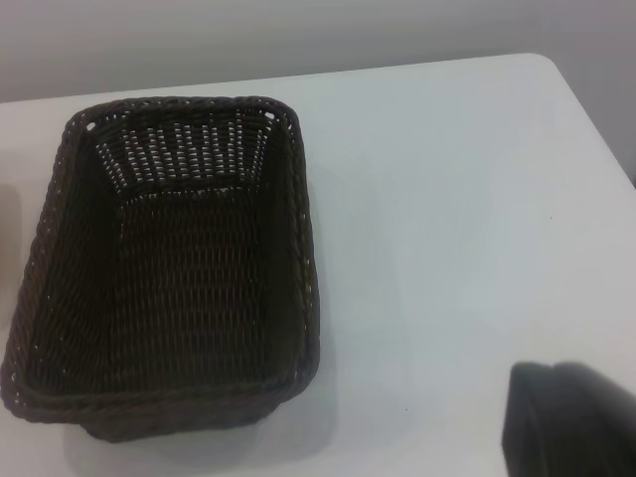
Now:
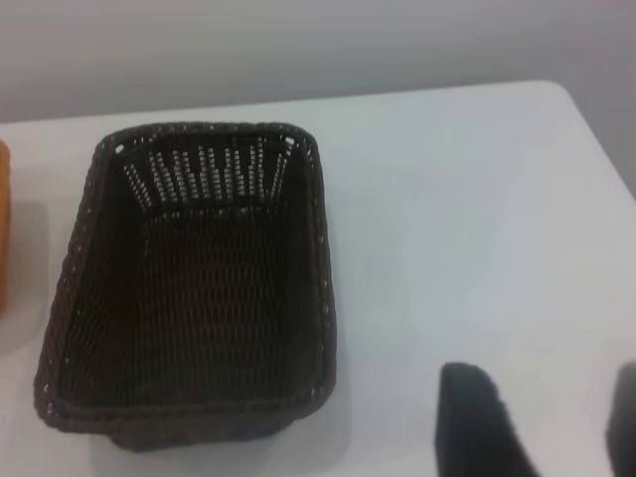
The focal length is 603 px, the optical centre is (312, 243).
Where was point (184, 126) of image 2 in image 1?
[158, 101]
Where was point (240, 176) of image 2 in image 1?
[219, 154]
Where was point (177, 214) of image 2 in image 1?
[154, 195]
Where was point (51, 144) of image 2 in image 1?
[21, 126]
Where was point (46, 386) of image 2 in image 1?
[13, 374]
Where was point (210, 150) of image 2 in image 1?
[186, 127]
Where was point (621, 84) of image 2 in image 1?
[609, 58]
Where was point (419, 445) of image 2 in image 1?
[408, 427]
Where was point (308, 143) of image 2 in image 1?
[289, 118]
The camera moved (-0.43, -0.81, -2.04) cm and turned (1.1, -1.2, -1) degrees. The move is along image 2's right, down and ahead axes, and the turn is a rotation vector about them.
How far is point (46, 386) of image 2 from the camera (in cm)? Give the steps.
Same point in image 1: (13, 374)
Lens distortion: small
With the camera's turn undone = (13, 374) rotated by (-1.1, 1.2, 1) degrees = (25, 380)
Shift in x = 25 − 46 = -21 px
Pixels from centre = 25 − 312 = -287 px
Depth = (focal length × move right − pixels from centre × move ahead) / shift = (603 × (-0.43) − (-287) × (-2.04)) / (-21) = (-259.29 − 585.48) / (-21) = -844.77 / (-21) = 40.2 cm
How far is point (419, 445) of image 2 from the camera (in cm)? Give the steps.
Same point in image 1: (408, 427)
Lens distortion: small
With the camera's turn undone = (408, 427) rotated by (-1.1, 1.2, 1) degrees = (418, 442)
Shift in y = 442 − 445 = -3 px, too small to triangulate
Estimated depth ≈ 47.0 cm
